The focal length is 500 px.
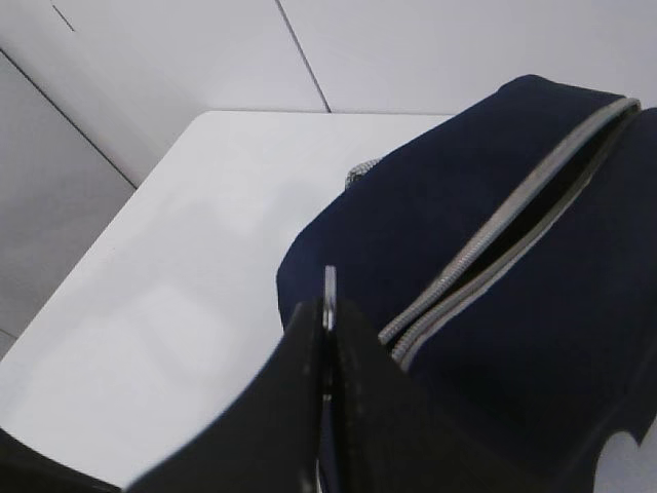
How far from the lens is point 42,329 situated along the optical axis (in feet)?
2.050

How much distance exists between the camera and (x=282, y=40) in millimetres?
604

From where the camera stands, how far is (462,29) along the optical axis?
1.613 ft

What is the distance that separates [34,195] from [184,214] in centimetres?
44.5

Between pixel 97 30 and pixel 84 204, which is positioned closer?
pixel 97 30

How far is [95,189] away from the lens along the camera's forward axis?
1024mm

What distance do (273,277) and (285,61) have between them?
28.1cm

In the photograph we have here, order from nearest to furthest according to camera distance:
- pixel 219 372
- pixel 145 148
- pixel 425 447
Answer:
pixel 425 447
pixel 219 372
pixel 145 148

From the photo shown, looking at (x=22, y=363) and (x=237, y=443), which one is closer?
(x=237, y=443)

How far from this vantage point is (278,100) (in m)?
0.698

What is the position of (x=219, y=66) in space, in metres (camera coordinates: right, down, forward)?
(-0.152, -0.221, 0.690)

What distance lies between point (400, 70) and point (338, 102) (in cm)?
11.0

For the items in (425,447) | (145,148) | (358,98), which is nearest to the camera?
(425,447)

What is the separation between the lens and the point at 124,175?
3.597ft

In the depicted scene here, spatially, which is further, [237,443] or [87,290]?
[87,290]

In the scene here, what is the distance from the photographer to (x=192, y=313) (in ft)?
1.767

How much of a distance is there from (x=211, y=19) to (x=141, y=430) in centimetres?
47.1

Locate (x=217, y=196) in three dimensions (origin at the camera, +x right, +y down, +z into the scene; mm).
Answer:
(-145, -40, 644)

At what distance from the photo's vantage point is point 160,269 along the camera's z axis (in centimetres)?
60.2

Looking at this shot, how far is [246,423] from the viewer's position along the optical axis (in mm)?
71

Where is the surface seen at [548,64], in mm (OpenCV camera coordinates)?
(207, -155, 482)

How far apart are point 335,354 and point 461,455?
3.9 cm

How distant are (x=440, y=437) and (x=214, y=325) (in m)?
0.476
